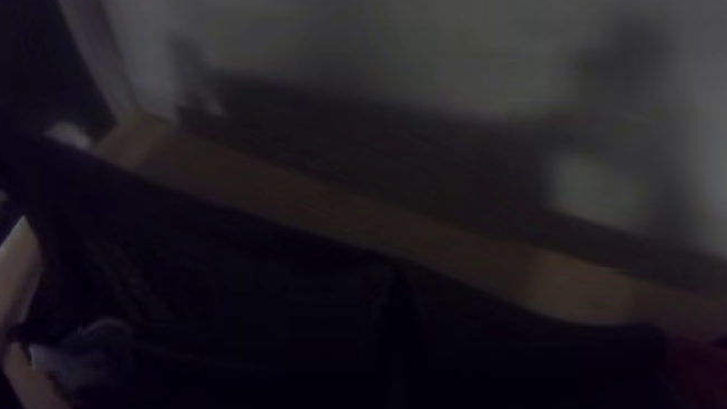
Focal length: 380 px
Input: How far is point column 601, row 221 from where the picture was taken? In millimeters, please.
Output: 430 millimeters
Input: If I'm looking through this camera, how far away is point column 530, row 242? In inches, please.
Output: 14.5 inches
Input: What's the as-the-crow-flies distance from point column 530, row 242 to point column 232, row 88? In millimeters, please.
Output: 560 millimeters
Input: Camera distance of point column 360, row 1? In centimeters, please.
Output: 38.4 centimeters
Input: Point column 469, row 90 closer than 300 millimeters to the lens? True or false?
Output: False
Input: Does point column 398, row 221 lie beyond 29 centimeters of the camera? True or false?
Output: True
